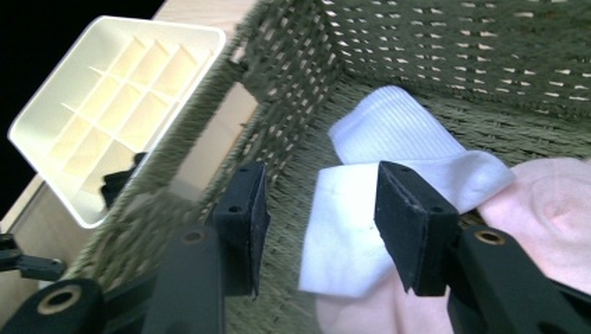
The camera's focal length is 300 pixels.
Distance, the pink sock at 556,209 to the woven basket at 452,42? approximately 11.1 centimeters
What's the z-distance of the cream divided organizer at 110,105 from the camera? approximately 35.9 centimeters
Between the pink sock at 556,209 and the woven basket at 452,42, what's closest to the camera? the pink sock
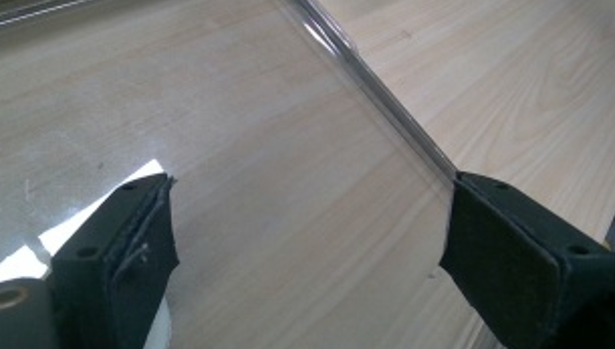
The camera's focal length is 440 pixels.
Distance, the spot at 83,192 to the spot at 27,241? approximately 1.9 centimeters
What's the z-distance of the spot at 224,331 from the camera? approximately 12.4 centimeters
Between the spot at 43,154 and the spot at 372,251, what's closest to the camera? the spot at 43,154
